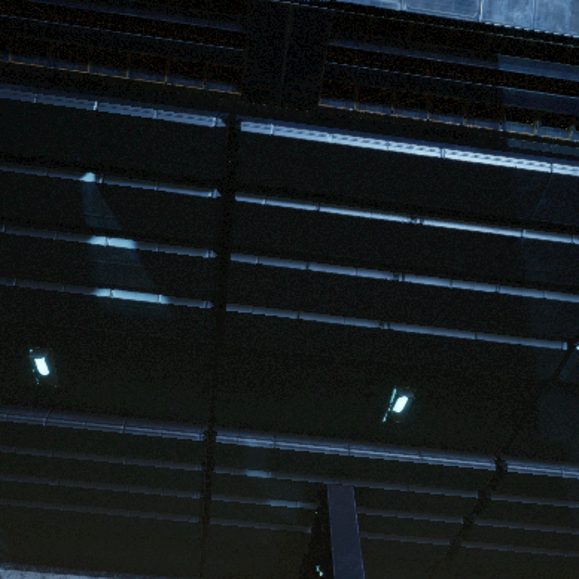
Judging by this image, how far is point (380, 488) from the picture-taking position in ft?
33.0

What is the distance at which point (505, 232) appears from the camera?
699cm

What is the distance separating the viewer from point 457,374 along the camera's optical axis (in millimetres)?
8649

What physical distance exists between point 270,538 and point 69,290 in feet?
24.7

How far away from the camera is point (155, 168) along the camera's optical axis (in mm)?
6461

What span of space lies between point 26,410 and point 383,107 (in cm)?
848

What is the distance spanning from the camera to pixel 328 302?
24.9ft

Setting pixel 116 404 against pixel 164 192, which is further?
pixel 116 404

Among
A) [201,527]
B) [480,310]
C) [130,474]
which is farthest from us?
[201,527]

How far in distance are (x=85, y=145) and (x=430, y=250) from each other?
502cm

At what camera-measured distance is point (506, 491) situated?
10.1 metres

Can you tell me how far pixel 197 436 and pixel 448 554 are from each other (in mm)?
7174

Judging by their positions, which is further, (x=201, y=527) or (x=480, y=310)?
(x=201, y=527)

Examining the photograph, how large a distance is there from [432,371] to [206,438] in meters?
4.56

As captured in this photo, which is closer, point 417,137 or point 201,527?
point 417,137

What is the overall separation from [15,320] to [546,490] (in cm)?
1094

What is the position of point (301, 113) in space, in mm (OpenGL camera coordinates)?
(149, 2343, -6523)

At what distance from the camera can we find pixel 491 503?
10307mm

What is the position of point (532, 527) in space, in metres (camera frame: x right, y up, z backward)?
(5.55, -5.48, -10.83)

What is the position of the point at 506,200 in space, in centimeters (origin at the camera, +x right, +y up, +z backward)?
(298, 121, -672)

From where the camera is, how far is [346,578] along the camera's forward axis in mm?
8258

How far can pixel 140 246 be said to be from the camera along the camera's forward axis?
23.3ft

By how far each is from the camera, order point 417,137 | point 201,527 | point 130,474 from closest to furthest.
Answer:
point 417,137, point 130,474, point 201,527
